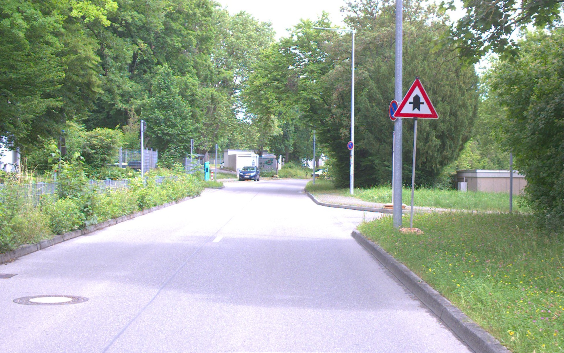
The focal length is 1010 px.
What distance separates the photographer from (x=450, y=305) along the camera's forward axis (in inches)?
398

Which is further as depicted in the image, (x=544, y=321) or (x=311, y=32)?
(x=311, y=32)

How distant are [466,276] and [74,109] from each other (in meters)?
35.7

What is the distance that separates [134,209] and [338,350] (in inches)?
722

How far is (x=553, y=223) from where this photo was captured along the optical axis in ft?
61.7

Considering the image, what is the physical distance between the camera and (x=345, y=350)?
821cm

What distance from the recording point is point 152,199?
2900 centimetres

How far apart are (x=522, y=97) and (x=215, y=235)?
6.97 meters

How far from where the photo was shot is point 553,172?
19534 millimetres

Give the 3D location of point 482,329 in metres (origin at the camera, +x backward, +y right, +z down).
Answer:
(-8.71, 1.75, 1.34)

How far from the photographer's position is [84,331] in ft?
29.3

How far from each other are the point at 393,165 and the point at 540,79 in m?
33.9

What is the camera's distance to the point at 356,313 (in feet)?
33.8

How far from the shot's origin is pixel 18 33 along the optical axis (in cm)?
3336

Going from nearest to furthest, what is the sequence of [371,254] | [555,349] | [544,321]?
[555,349], [544,321], [371,254]

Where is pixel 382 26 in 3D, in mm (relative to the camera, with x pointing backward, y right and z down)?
(-58371, 5950, -8451)

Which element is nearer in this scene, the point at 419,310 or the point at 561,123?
the point at 419,310

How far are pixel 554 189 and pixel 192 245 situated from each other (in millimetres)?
7175

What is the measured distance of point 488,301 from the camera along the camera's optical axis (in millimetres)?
9385

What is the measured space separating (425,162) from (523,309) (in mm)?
44341

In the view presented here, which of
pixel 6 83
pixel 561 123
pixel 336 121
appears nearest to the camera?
pixel 561 123

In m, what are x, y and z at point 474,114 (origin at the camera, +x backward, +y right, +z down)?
(-50.81, 9.80, -2.93)

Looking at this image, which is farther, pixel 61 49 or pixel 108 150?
pixel 108 150
